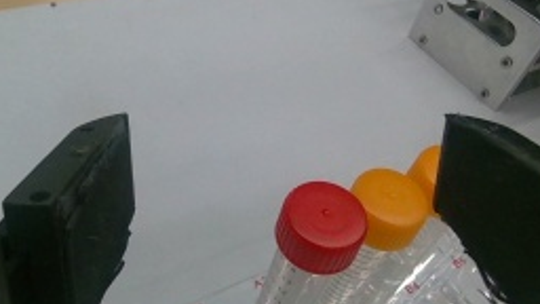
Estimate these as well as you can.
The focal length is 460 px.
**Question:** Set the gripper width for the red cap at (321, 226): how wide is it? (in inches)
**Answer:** 0.7 in

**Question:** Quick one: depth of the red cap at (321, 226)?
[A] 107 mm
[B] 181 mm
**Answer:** [A]

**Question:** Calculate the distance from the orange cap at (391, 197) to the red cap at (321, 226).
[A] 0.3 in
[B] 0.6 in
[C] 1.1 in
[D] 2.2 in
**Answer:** [C]

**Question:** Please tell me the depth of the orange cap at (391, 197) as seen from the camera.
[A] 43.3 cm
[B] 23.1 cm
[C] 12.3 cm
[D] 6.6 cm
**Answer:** [C]

